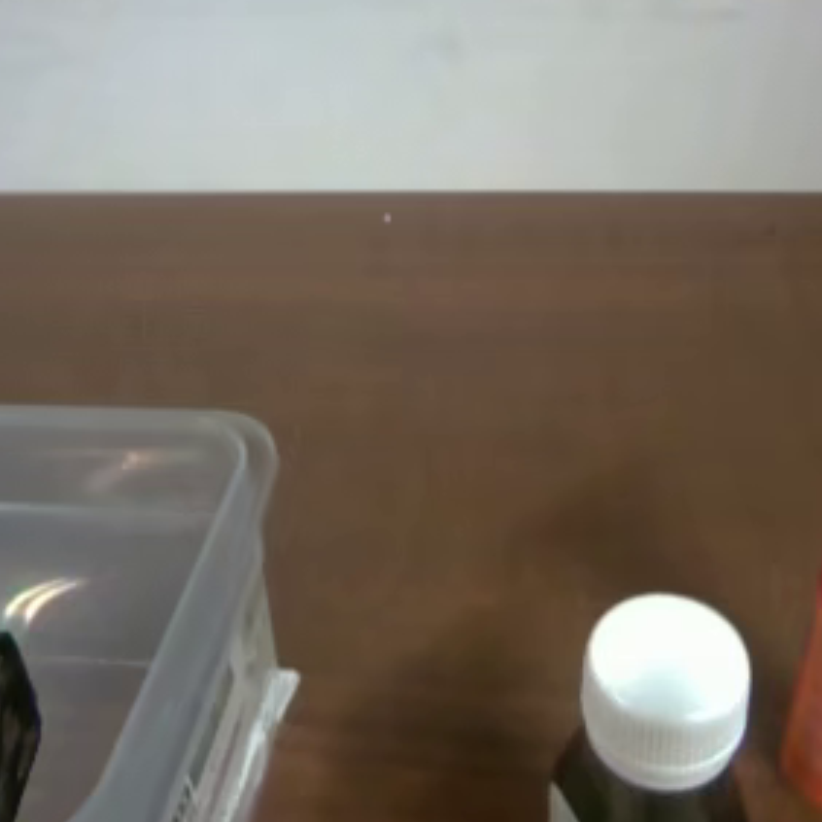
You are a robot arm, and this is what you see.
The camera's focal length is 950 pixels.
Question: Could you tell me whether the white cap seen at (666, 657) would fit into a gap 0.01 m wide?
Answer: nope

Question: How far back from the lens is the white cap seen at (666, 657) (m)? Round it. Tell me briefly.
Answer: The depth is 0.16 m.

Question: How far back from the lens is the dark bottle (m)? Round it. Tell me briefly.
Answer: Looks like 0.16 m.

